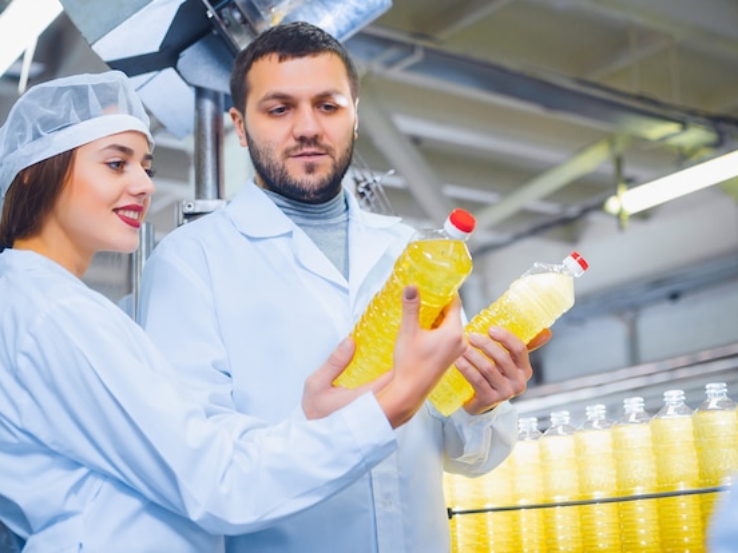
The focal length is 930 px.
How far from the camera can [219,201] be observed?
2543 millimetres

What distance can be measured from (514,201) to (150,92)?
6.08 m

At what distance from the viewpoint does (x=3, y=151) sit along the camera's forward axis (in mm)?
1756

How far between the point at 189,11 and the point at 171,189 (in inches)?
236

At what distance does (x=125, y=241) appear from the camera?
1.75 metres

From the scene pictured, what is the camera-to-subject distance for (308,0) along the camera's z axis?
261 cm

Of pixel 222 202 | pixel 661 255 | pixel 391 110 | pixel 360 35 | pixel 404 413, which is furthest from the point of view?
pixel 661 255

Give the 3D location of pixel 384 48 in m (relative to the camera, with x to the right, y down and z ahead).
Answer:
(0.10, -1.43, 5.87)

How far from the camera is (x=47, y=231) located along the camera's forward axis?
172 centimetres

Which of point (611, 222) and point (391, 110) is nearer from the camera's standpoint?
point (391, 110)

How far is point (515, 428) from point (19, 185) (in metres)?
1.17

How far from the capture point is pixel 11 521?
1571 mm

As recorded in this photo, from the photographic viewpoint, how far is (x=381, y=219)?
2253 mm

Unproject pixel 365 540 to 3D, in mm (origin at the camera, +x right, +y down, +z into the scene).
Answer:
(-7, 528, 1869)

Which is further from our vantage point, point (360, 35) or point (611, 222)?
point (611, 222)

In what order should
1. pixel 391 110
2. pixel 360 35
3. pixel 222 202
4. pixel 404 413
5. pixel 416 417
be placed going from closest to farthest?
pixel 404 413 < pixel 416 417 < pixel 222 202 < pixel 360 35 < pixel 391 110

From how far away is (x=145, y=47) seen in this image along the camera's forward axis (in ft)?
8.01

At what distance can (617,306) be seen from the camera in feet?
34.8

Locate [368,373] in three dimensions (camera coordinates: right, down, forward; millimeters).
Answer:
(-1, 176, 1702)

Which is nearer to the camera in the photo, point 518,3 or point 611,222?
point 518,3

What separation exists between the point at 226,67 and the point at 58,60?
3.89m

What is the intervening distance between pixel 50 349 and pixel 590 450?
1331 millimetres

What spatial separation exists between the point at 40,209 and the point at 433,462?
0.96 metres
